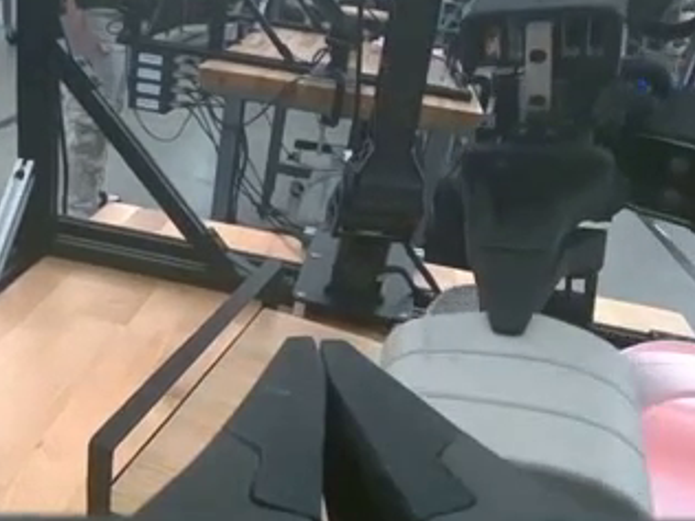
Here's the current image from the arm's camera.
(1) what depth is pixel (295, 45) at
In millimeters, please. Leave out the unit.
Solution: 2226
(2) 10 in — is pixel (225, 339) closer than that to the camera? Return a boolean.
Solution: False
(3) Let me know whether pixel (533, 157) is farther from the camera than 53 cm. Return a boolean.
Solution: False
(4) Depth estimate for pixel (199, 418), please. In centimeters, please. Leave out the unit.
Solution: 35.0
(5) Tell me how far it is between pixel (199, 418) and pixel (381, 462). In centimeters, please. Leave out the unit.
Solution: 29.5
